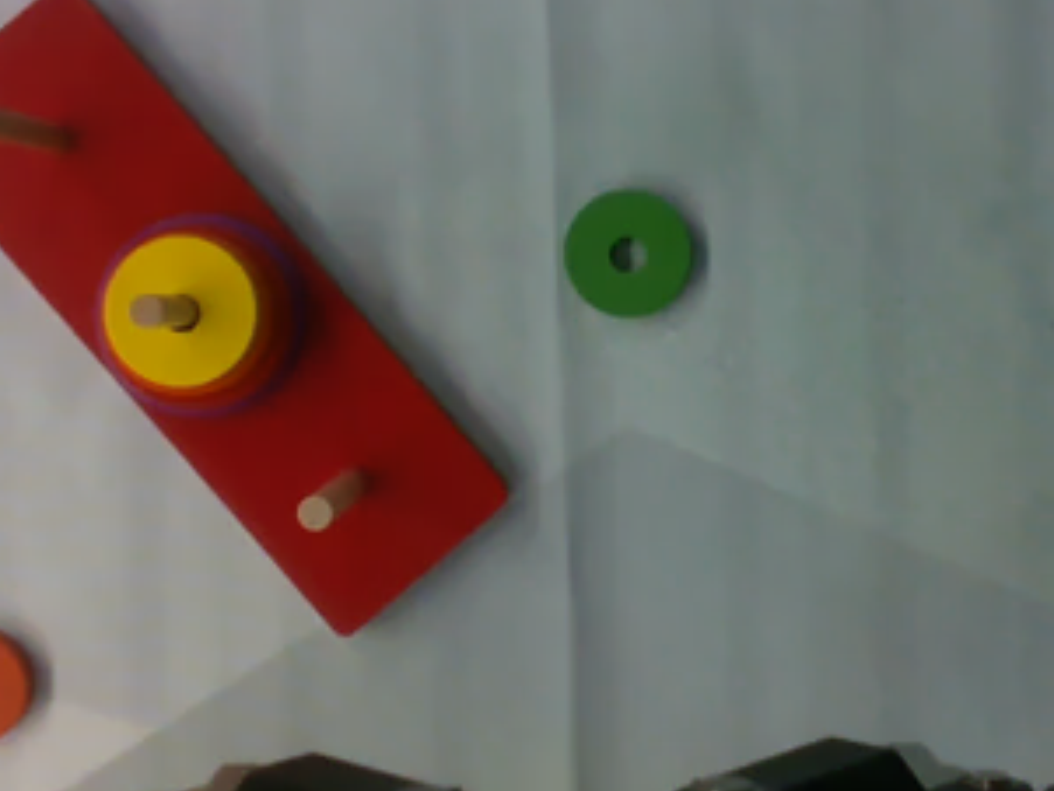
To pick up the green disc, how wide is it across? Answer in cm.
3 centimeters
At what distance from the camera does the green disc appear? Answer in cm.
42 centimeters
